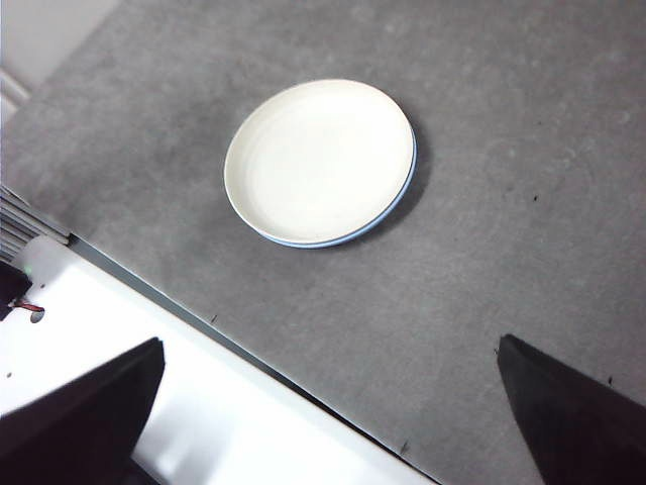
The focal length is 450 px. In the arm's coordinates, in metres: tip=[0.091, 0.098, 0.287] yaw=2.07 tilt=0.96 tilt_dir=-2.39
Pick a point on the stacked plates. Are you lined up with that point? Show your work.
Stacked plates: at (321, 163)
Going straight down, the gripper lands at: (449, 458)
Offset right in the image ≈ -0.097 m
Offset up in the image ≈ 0.293 m
Image right, in the arm's axes = (cos(yaw), sin(yaw)) = (cos(2.07), sin(2.07)) = (-0.479, 0.878)
Image up, in the arm's axes = (-sin(yaw), cos(yaw)) = (-0.878, -0.479)
Move = offset right × image right + offset up × image up = -0.097 × (-0.479, 0.878) + 0.293 × (-0.878, -0.479) = (-0.211, -0.226) m
New position = tip + move = (0.091, 0.098) + (-0.211, -0.226) = (-0.120, -0.128) m
Distance to move = √((-0.211)² + (-0.226)²) = 0.309 m
Lined up (within 0.02 m)? 0.309 ≥ 0.02, so no
